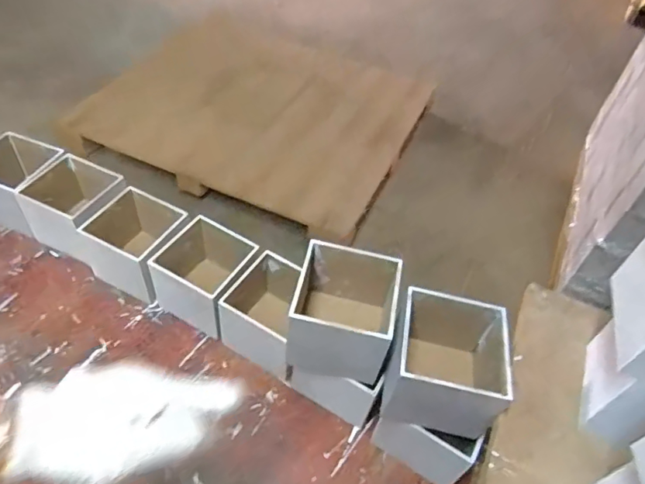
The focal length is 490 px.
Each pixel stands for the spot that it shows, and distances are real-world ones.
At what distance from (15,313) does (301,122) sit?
123.1 centimetres

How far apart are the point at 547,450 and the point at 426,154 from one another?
4.502 ft

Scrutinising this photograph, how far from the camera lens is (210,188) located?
1.589 m

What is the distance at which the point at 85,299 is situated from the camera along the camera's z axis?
74.8 cm

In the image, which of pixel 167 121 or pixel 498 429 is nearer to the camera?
pixel 498 429

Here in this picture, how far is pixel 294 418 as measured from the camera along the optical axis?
0.665 meters

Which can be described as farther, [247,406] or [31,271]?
[31,271]

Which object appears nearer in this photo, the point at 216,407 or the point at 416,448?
the point at 216,407

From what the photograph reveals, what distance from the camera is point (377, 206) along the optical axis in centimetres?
169.6

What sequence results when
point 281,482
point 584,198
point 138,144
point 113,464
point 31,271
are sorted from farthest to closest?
point 138,144 → point 584,198 → point 31,271 → point 281,482 → point 113,464

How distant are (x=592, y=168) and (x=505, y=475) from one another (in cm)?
141.7

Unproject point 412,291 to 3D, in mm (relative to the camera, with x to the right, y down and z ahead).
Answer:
(101, 56, 552)

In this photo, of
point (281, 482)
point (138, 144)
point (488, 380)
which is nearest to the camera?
point (488, 380)

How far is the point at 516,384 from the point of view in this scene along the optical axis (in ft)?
1.750

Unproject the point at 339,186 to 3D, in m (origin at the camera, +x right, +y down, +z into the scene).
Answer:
(0.056, -0.178, 1.568)

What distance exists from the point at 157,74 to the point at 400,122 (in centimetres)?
93.6

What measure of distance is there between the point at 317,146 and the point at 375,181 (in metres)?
0.251

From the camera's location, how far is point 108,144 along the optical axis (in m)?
1.707

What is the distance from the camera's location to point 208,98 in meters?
1.823

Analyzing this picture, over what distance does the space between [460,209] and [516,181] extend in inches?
11.47

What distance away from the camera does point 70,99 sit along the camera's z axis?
1987 mm

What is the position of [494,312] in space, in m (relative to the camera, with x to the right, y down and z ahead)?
(0.194, 0.080, 0.554)

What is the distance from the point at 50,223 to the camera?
2.566ft
